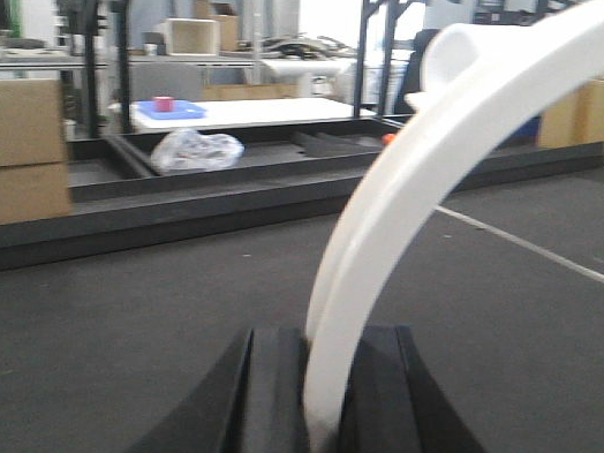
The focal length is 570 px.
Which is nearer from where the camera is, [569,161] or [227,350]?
[227,350]

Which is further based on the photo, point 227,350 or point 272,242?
point 272,242

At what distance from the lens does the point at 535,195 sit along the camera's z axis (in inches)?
56.24

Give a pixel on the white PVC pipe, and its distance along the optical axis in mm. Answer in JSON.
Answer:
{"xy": [418, 171], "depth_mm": 91}

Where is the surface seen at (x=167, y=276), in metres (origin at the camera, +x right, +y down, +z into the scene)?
(-0.217, 0.080, 0.932)

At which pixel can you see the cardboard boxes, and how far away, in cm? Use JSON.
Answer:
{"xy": [9, 123], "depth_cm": 86.9}

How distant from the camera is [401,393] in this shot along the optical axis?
0.096 metres

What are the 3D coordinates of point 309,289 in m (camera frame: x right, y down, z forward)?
(0.012, 0.100, 0.906)

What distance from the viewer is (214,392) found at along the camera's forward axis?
9.7 centimetres

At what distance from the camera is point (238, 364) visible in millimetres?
104

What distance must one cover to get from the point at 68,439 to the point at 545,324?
649 millimetres

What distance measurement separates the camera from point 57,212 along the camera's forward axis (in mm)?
926

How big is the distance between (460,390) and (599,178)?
3.849 ft

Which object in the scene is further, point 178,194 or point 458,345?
point 178,194

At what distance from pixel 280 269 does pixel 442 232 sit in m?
0.383

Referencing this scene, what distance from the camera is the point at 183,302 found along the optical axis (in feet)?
2.800

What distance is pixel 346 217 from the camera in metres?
0.123

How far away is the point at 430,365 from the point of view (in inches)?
28.86

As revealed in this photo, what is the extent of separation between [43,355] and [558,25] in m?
0.755
